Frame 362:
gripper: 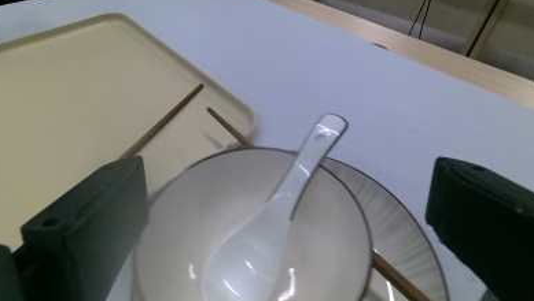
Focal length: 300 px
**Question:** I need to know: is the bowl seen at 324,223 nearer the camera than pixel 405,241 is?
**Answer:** yes

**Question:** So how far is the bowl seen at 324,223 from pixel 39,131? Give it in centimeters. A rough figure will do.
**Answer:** approximately 30 centimetres

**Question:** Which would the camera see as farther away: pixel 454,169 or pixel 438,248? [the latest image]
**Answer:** pixel 438,248

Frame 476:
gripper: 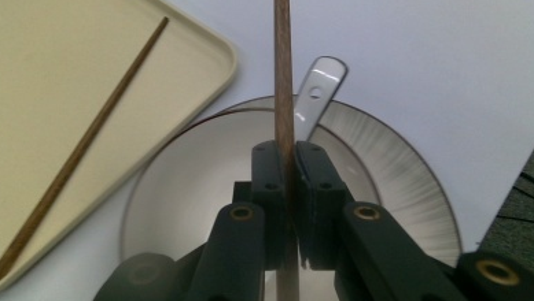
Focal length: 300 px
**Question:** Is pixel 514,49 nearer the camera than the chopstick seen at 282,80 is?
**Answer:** no

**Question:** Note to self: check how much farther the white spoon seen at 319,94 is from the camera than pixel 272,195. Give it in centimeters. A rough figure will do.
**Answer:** approximately 7 centimetres

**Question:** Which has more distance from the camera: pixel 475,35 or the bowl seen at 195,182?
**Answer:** pixel 475,35

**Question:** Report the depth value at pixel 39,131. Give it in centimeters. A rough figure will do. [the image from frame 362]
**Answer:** approximately 30 centimetres

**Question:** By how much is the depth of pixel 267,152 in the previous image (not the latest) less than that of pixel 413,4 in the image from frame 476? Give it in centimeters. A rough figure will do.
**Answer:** 10 centimetres

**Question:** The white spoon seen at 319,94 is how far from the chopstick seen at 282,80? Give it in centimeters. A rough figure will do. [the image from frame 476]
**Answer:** approximately 4 centimetres

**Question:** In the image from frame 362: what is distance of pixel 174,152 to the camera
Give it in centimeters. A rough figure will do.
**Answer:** approximately 28 centimetres

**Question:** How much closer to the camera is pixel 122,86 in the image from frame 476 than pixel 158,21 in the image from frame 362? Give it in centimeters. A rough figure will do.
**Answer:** 23 centimetres

